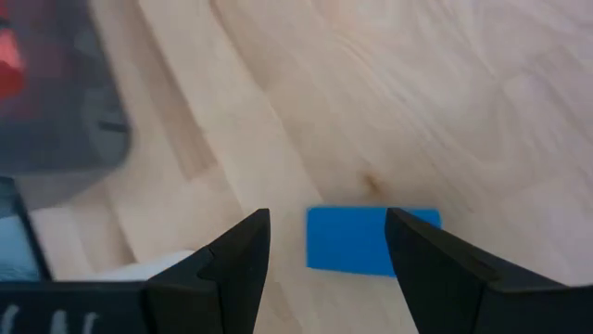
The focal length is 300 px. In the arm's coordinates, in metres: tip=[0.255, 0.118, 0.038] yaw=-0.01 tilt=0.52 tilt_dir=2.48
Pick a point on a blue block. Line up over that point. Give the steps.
Blue block: at (346, 244)
Spot straight below the gripper: (349, 205)
Gap right in the image ~ 0.000 m
Gap up in the image ~ -0.017 m
Image right, in the arm's axes = (cos(yaw), sin(yaw)) = (cos(-0.01), sin(-0.01)) = (1.000, -0.010)
Image up, in the arm's axes = (-sin(yaw), cos(yaw)) = (0.010, 1.000)
Move = gap right * image right + gap up * image up = 0.000 * (1.000, -0.010) + (-0.017) * (0.010, 1.000) = (0.000, -0.017) m
Target = tip + move = (0.255, 0.118) + (0.000, -0.017) = (0.255, 0.101) m
Length of the move = sqrt(0.000**2 + (-0.017)**2) = 0.017 m
Already lined up (within 0.02 m)? 0.017 < 0.02, so yes
